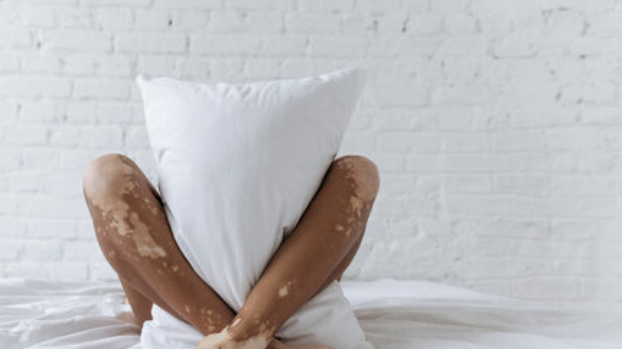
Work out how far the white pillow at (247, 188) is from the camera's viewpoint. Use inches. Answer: 74.5 inches
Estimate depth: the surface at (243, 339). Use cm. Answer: 176.9 centimetres
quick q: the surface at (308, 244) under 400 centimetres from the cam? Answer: Yep
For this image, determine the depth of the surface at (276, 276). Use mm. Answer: 1851 millimetres
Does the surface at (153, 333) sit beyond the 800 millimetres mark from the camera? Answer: Yep
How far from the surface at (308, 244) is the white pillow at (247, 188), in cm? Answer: 17.5 centimetres
